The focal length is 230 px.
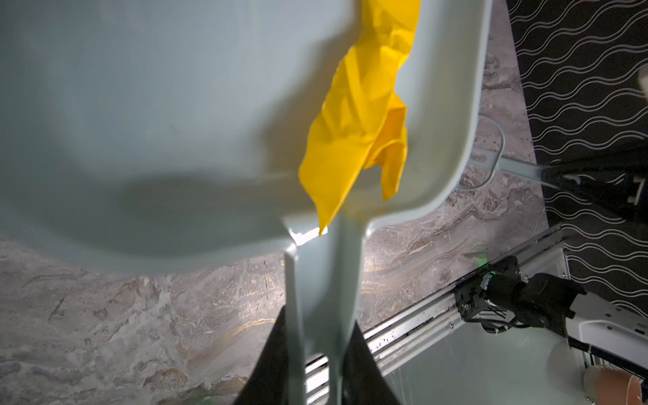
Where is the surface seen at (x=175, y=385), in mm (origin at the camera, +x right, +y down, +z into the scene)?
(-205, 262, 326)

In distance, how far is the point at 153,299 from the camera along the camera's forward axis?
31.9cm

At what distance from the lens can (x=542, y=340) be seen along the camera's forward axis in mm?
577

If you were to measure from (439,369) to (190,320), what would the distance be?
492mm

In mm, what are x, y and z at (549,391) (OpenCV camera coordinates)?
(591, 480, 581)

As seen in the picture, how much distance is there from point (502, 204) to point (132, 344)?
0.757 metres

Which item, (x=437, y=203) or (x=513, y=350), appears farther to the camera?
(x=513, y=350)

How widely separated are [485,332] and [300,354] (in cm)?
64.6

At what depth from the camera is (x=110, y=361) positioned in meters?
0.302

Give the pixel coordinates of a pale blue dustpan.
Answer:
(158, 105)

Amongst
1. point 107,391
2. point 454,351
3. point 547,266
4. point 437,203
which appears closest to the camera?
point 437,203

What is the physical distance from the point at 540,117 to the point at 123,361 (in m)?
0.992

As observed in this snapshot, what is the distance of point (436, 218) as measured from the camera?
0.483m

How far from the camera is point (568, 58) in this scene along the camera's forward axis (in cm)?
53.2

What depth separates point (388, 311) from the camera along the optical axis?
0.441m

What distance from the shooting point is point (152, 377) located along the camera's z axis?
31.7 centimetres

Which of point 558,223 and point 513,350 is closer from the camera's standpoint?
point 513,350

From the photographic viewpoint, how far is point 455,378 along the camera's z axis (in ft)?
1.588
